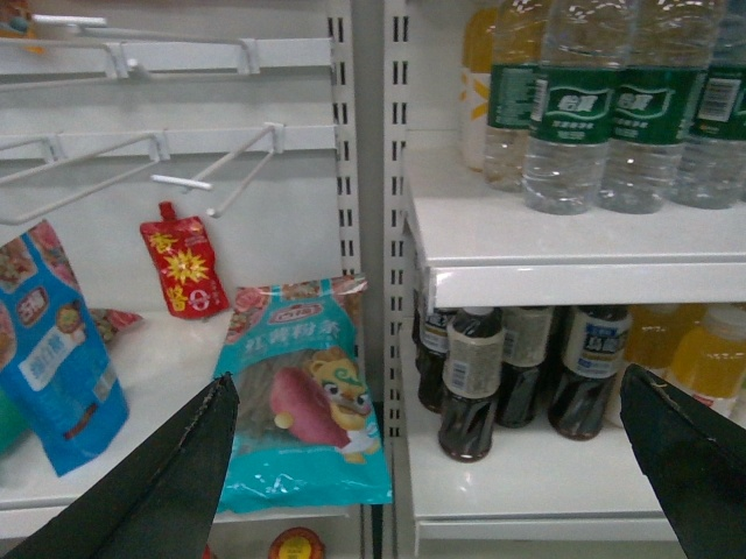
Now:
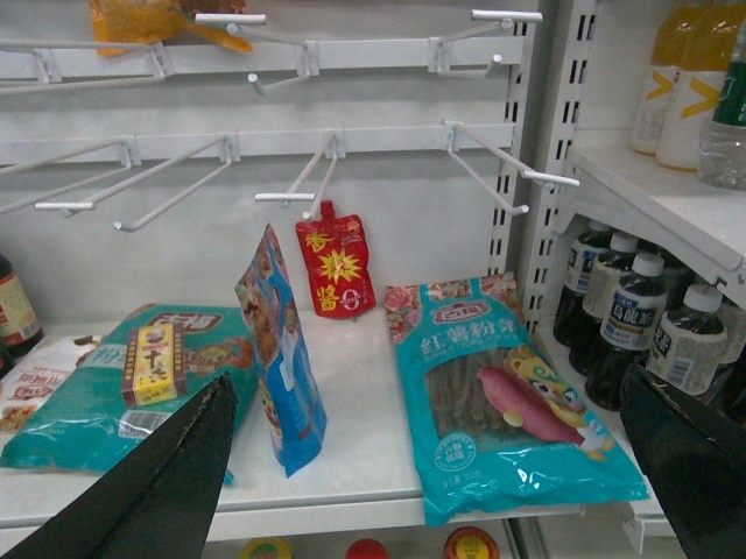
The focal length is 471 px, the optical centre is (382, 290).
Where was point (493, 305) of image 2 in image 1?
[328, 306]
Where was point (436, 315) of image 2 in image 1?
[273, 316]
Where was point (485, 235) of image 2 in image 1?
[334, 236]
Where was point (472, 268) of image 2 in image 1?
[327, 269]
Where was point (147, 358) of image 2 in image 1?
out of view
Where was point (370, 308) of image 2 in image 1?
[223, 308]
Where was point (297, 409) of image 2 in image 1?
[56, 408]
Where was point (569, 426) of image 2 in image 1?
[340, 429]
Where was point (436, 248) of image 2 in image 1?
[286, 249]
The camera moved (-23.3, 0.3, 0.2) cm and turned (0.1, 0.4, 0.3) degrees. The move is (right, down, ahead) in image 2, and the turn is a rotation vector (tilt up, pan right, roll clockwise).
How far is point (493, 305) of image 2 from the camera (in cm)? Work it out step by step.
Same point in image 1: (328, 306)
Lens distortion: small
Without the rotation = (328, 306) rotated by (-0.1, -0.4, -0.3) degrees = (325, 307)
Shift in x = 325 - 493 = -168 px
Pixels from centre = 325 - 382 = -57 px
Depth = (focal length · move right - pixels from centre · move ahead) / shift = (471 · (-23.3) - (-57) · 0.2) / (-168) = (-10974.3 - (-11.4)) / (-168) = -10962.9 / (-168) = 65.3 cm
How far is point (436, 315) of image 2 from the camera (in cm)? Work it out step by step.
Same point in image 1: (273, 316)
Lens distortion: small
Without the rotation = (273, 316) rotated by (-0.1, -0.4, -0.3) degrees = (270, 317)
Shift in x = 270 - 436 = -166 px
Pixels from centre = 270 - 382 = -112 px
Depth = (focal length · move right - pixels from centre · move ahead) / shift = (471 · (-23.3) - (-112) · 0.2) / (-166) = (-10974.3 - (-22.4)) / (-166) = -10951.9 / (-166) = 66.0 cm
